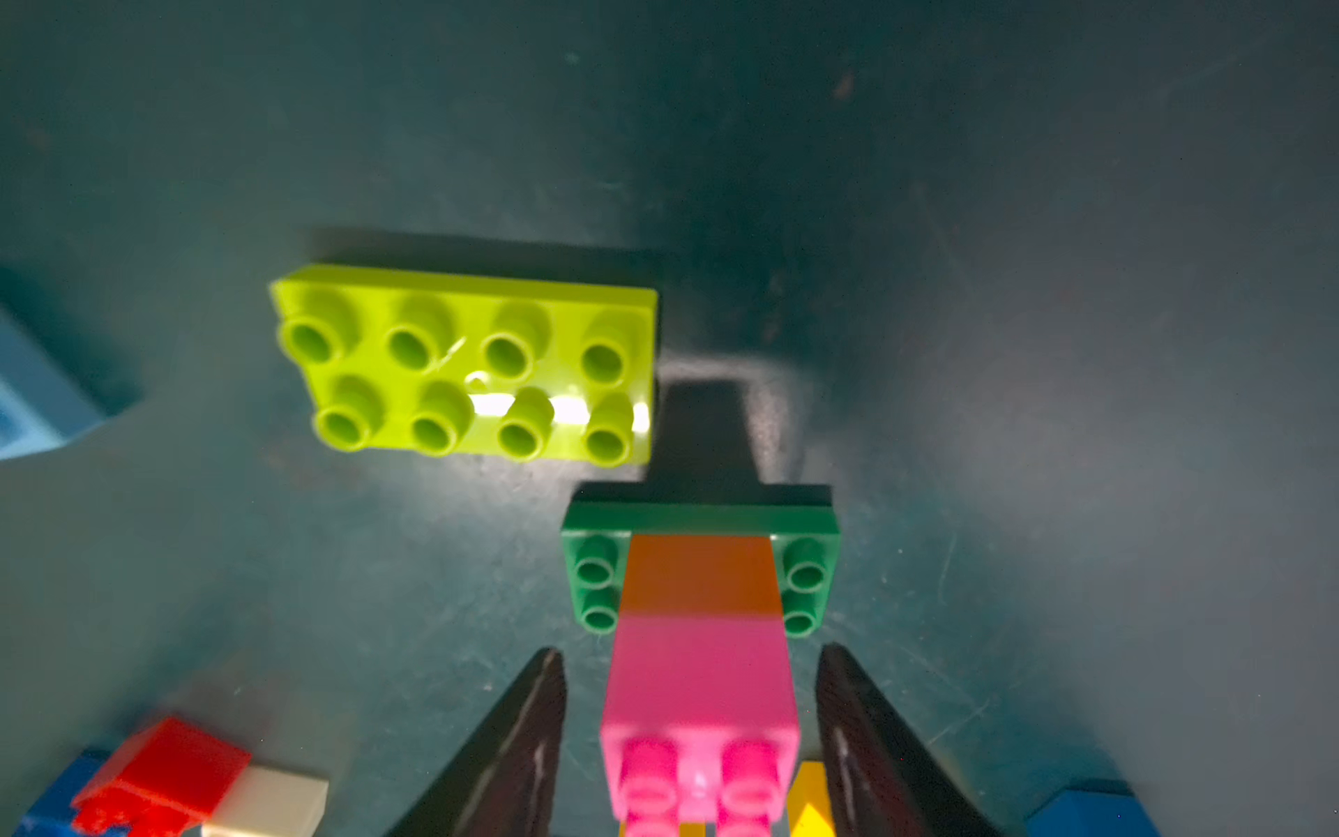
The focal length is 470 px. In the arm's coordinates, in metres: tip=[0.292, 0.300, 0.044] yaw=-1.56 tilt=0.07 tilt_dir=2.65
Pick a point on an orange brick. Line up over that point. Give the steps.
Orange brick: pixel (701, 572)
Going straight down, the gripper lands at: (681, 680)
Gap right in the image: about 0.004 m
Gap up in the image: about 0.017 m
Image right, in the arm's axes = (cos(yaw), sin(yaw)) = (cos(-1.56), sin(-1.56)) = (0.011, -1.000)
Image up, in the arm's axes = (-sin(yaw), cos(yaw)) = (1.000, 0.011)
Move = gap right * image right + gap up * image up = 0.004 * (0.011, -1.000) + 0.017 * (1.000, 0.011) = (0.017, -0.004) m
Target = tip + move = (0.292, 0.300) + (0.017, -0.004) = (0.309, 0.296) m
Length of the move = sqrt(0.017^2 + (-0.004)^2) = 0.017 m
Lined up to begin with (within 0.02 m)? 0.017 < 0.02, so yes
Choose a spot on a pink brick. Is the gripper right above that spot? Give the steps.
Pink brick: pixel (699, 696)
Going straight down, the gripper lands at: (681, 680)
Gap right in the image: about 0.004 m
Gap up in the image: about 0.015 m (measured parallel to the ground, though from here the point appears below the landing spot)
Image right, in the arm's axes = (cos(yaw), sin(yaw)) = (cos(-1.56), sin(-1.56)) = (0.011, -1.000)
Image up, in the arm's axes = (-sin(yaw), cos(yaw)) = (1.000, 0.011)
Move = gap right * image right + gap up * image up = 0.004 * (0.011, -1.000) + 0.015 * (1.000, 0.011) = (0.015, -0.004) m
Target = tip + move = (0.292, 0.300) + (0.015, -0.004) = (0.307, 0.296) m
Length of the move = sqrt(0.015^2 + (-0.004)^2) = 0.016 m
Lined up (within 0.02 m)? 0.016 < 0.02, so yes
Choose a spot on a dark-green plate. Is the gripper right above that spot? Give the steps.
Dark-green plate: pixel (593, 572)
Going straight down, the gripper lands at: (681, 680)
Gap right in the image: about -0.021 m
Gap up in the image: about 0.006 m
Image right, in the arm's axes = (cos(yaw), sin(yaw)) = (cos(-1.56), sin(-1.56)) = (0.011, -1.000)
Image up, in the arm's axes = (-sin(yaw), cos(yaw)) = (1.000, 0.011)
Move = gap right * image right + gap up * image up = -0.021 * (0.011, -1.000) + 0.006 * (1.000, 0.011) = (0.006, 0.021) m
Target = tip + move = (0.292, 0.300) + (0.006, 0.021) = (0.298, 0.321) m
Length of the move = sqrt(0.006^2 + 0.021^2) = 0.022 m
Lined up (within 0.02 m)? 0.022 >= 0.02, so no
